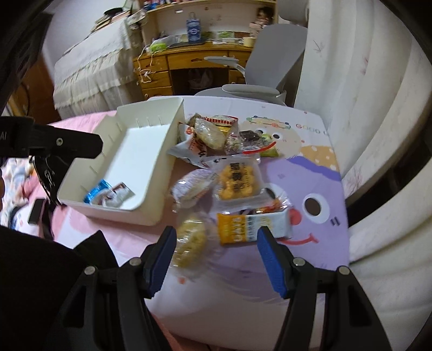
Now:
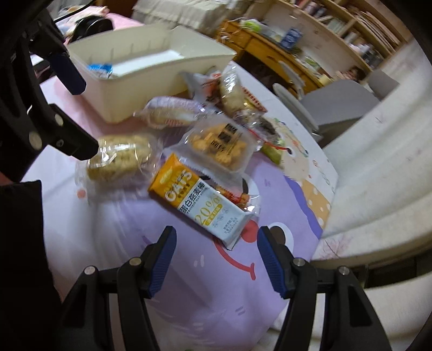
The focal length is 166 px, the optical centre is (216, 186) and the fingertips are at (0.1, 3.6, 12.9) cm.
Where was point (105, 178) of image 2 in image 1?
[194, 260]
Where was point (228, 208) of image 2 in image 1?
[273, 217]
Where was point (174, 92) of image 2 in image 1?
[172, 166]
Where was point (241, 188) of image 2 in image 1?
[270, 197]
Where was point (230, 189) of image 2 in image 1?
[264, 204]
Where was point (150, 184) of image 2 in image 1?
[220, 241]
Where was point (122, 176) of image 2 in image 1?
[201, 251]
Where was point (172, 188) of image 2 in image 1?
[235, 233]
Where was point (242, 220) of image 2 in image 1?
[286, 216]
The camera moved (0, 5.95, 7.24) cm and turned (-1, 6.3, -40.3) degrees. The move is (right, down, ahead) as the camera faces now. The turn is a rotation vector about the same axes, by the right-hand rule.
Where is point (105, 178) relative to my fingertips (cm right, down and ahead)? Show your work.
Same point in image 1: (194, 260)
Lens distortion: too large to triangulate
Depth by eye: about 15.5 cm
Right of the camera: about -12.4 cm
Down from the camera: about -0.9 cm
Offset = (right, down, depth) - fingertips = (-12.4, -0.9, 15.5) - (0.1, 3.6, 12.9) = (-12.5, -4.5, 2.6) cm
Would closing now pinch that exact spot? no
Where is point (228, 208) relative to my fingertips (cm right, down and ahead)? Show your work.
Same point in image 1: (273, 217)
Lens distortion: too large to triangulate
Depth by eye: about 18.8 cm
Right of the camera = (x - centre x) * depth / focal length = (228 - 216) * 18.8 / 166 = 1.4 cm
Down from the camera = (y - centre y) * depth / focal length = (208 - 186) * 18.8 / 166 = 2.5 cm
Offset = (right, down, depth) - fingertips = (1.4, 2.5, 18.8) - (0.1, 3.6, 12.9) = (1.3, -1.1, 5.9) cm
Would closing now pinch that exact spot? no
